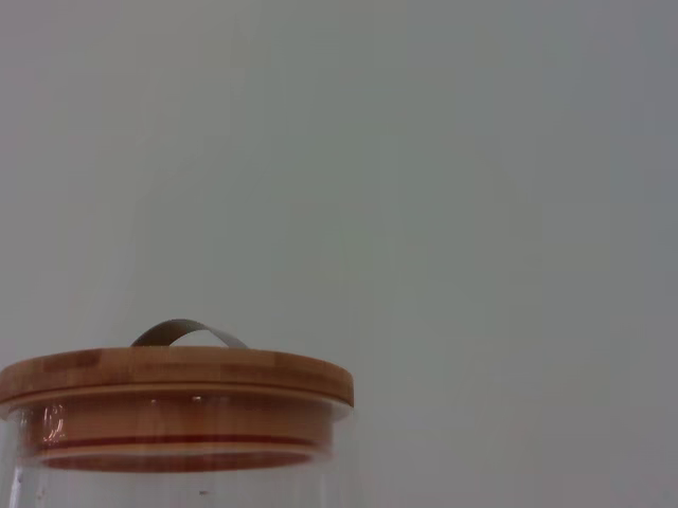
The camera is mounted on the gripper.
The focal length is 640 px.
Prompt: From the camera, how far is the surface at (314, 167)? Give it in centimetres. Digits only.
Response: 44.7

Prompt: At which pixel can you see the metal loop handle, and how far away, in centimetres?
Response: (189, 333), 29.6 centimeters

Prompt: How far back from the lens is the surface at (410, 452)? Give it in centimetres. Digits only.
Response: 38.0

